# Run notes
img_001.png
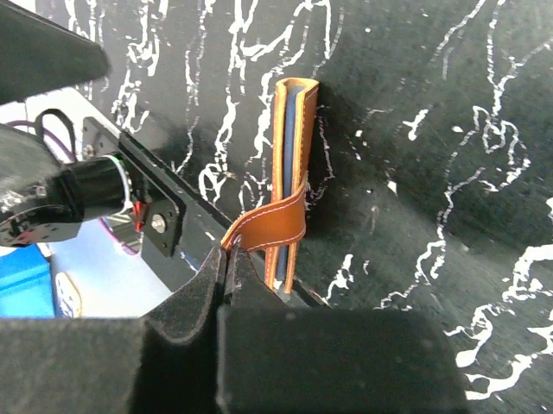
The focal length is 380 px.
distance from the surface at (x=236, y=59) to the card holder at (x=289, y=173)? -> 12.1 centimeters or so.
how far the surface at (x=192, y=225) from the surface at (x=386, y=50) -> 22.7 centimeters
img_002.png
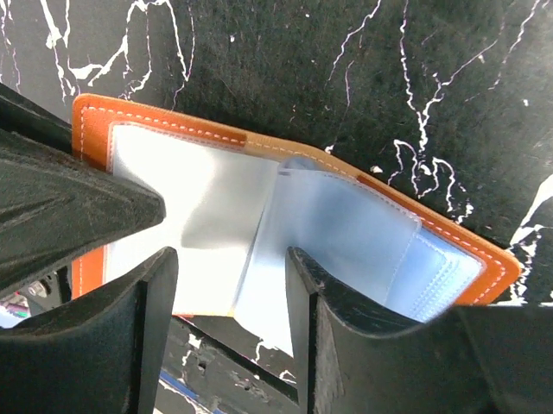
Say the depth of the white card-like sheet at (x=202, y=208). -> Looks like 14.3 centimeters.
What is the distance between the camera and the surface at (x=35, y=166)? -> Around 10.4 centimeters.
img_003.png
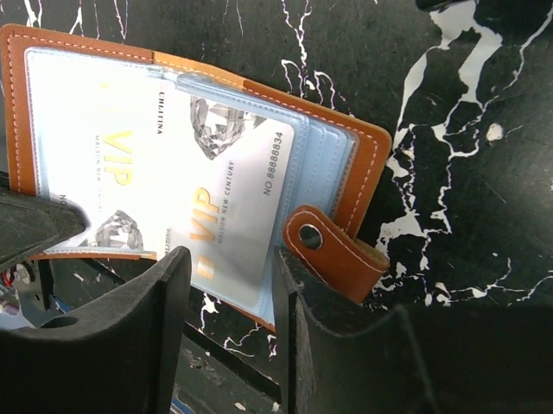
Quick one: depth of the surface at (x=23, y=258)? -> 15.8 centimeters from the camera.
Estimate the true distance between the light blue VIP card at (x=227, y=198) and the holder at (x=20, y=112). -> 9.1 centimeters
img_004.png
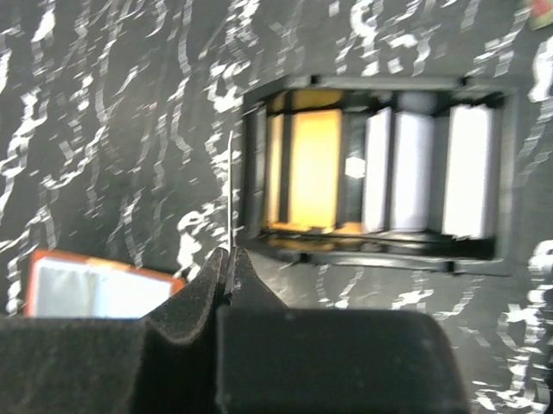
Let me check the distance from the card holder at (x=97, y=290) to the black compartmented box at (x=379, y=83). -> About 28.8 centimeters apart.
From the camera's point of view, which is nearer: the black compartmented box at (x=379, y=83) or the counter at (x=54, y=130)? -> The black compartmented box is nearer.
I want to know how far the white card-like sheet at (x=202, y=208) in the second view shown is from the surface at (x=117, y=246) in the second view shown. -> Looks like 3.7 centimeters.
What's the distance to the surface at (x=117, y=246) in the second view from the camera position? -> Approximately 14.1 centimeters.
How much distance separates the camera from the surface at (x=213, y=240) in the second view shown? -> Somewhere near 15.1 centimeters.
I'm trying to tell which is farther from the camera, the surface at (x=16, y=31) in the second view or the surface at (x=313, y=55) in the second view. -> the surface at (x=16, y=31) in the second view
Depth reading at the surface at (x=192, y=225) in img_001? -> Its depth is about 34.8 centimeters.
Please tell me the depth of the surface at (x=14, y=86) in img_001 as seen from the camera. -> Estimated at 17.0 centimeters.
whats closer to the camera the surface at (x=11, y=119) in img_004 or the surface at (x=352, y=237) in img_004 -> The nearer one is the surface at (x=352, y=237) in img_004.
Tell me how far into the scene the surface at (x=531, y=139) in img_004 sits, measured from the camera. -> It's 30.3 centimeters away.
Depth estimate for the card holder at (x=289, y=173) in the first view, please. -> I'd say 17.8 centimeters.
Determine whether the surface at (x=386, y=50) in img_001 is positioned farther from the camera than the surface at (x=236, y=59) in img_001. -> No
